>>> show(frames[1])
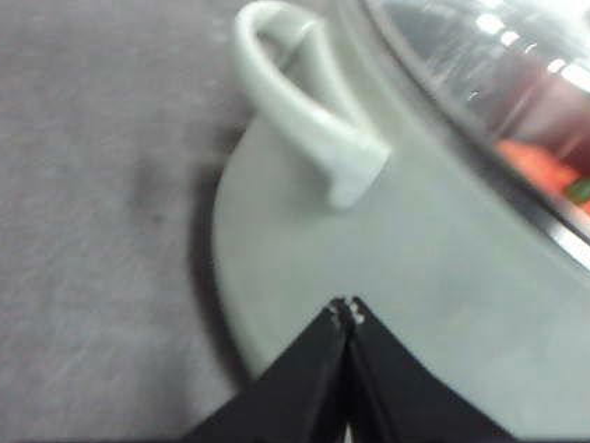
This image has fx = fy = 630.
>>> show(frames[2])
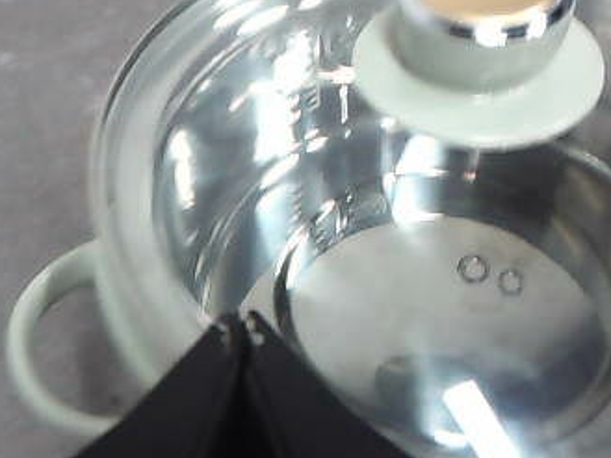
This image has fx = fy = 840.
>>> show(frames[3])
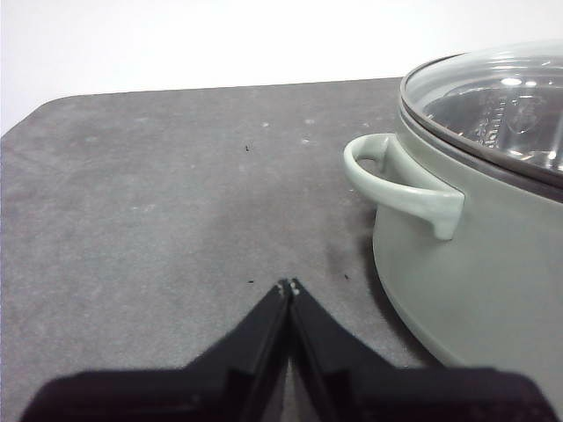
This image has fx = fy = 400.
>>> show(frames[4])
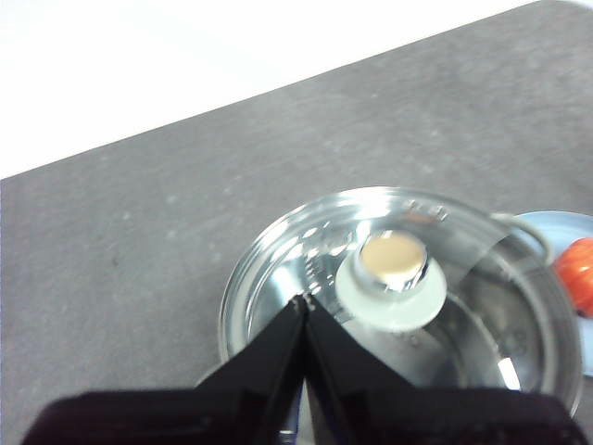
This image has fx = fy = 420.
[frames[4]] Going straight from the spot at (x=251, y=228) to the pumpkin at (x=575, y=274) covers 37 centimetres.
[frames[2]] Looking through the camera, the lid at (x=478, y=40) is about 22 centimetres away.
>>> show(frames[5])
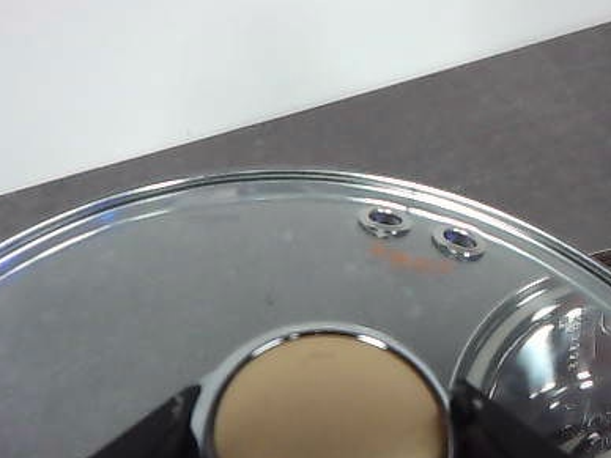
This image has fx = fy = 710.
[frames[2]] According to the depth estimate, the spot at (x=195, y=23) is 32 centimetres from the camera.
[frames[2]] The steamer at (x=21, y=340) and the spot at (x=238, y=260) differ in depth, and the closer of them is the steamer at (x=21, y=340).
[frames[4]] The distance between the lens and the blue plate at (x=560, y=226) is 50 centimetres.
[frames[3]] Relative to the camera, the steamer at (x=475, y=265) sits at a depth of 19 centimetres.
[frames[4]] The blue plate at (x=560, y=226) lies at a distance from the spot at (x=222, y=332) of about 42 centimetres.
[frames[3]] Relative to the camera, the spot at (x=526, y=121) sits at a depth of 30 centimetres.
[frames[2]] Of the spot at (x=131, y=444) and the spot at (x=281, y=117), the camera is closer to the spot at (x=131, y=444).
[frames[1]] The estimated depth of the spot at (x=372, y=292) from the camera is 20 centimetres.
